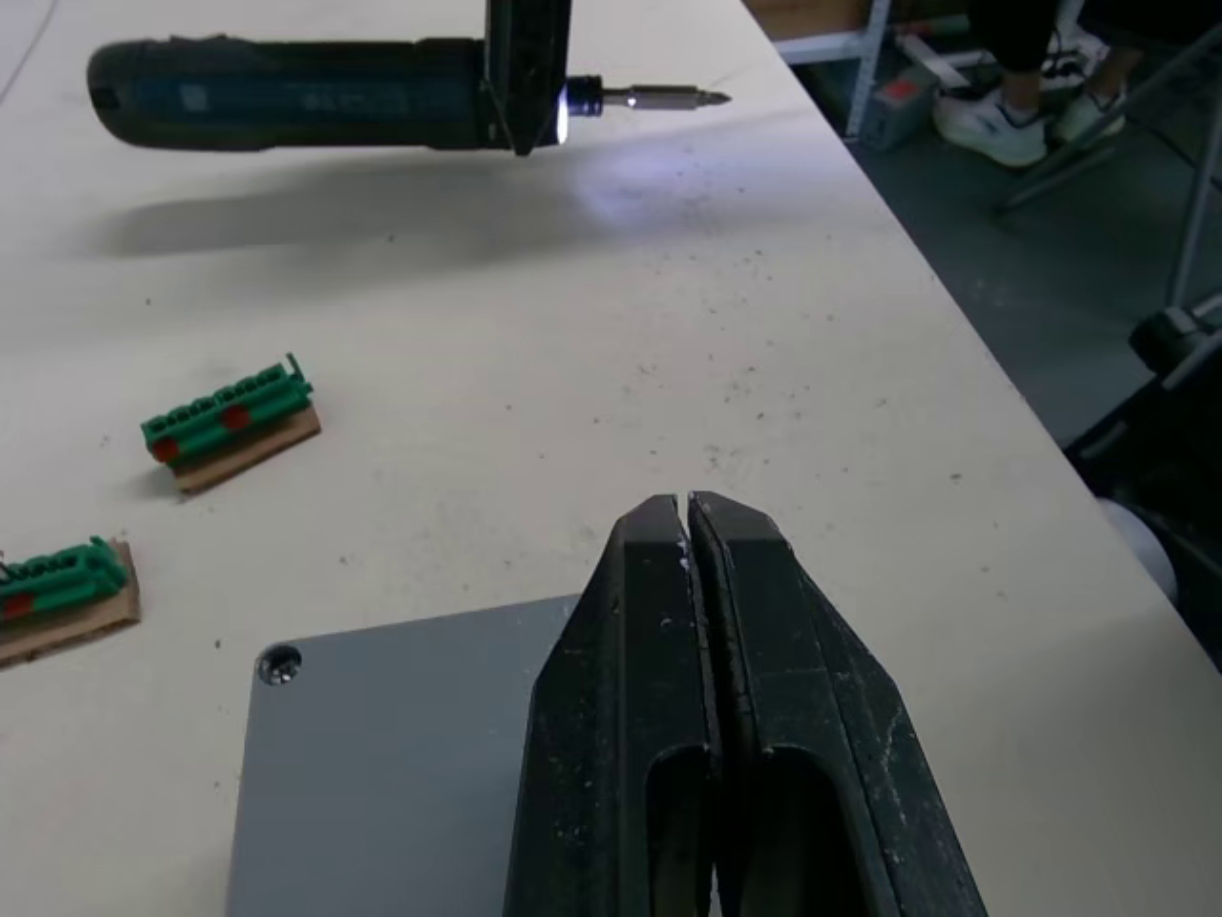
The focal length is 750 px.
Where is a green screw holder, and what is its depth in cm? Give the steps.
Location: (260, 400)
Edge pixels: (150, 450), (304, 378)
Apparent span = √((304 - 150)² + (450 - 378)²) = 170 px
Real span ≈ 4.8 cm
Depth = focal length · real span / apparent span = 750 · 4.8 / 170 = 21.2 cm
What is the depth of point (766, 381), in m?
0.250
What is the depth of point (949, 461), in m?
0.227
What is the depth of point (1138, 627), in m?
0.193
